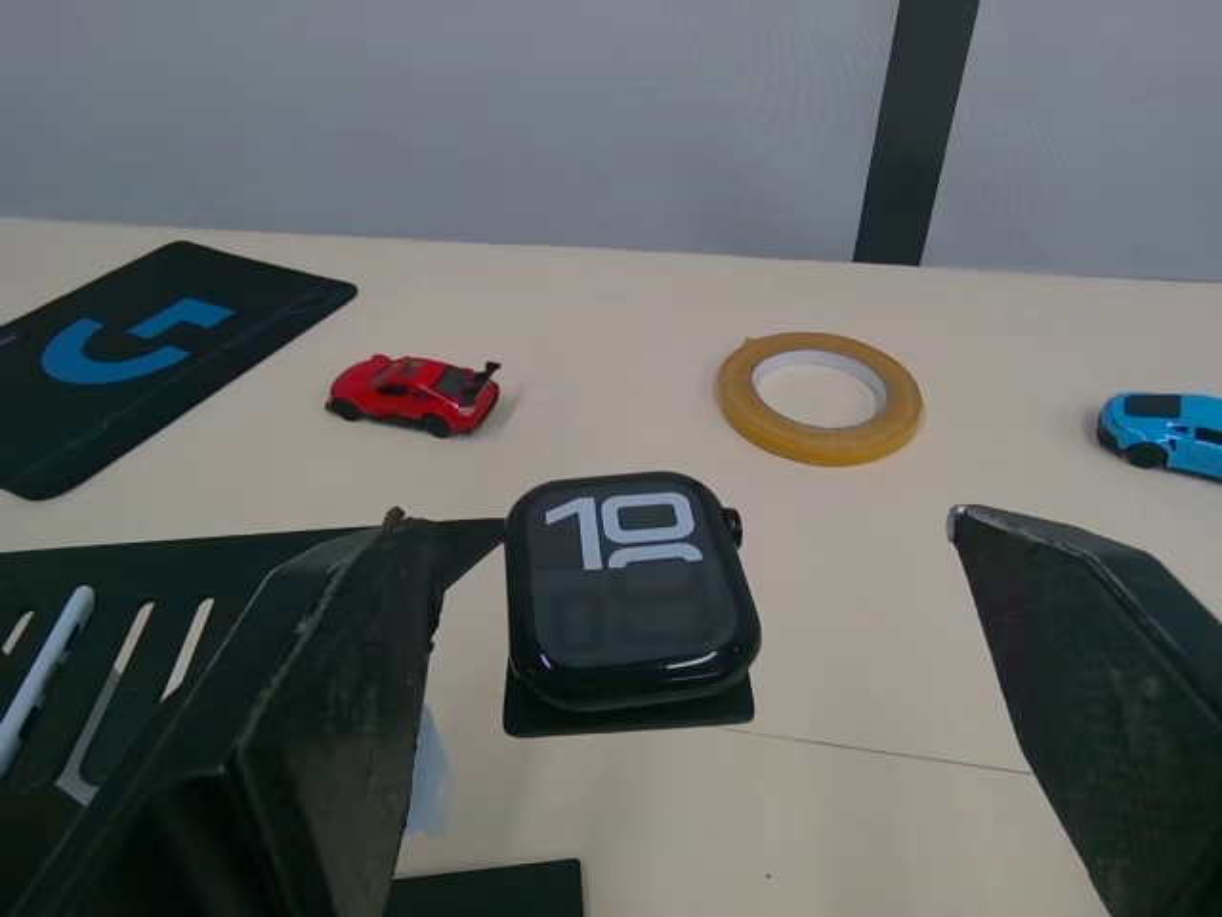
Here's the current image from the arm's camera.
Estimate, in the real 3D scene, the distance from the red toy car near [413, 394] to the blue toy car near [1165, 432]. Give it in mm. approx. 398 mm
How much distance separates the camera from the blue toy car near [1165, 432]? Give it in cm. approx. 37.7 cm
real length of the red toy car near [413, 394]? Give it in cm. approx. 10.0 cm
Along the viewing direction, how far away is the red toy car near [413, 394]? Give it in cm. approx. 42.7 cm
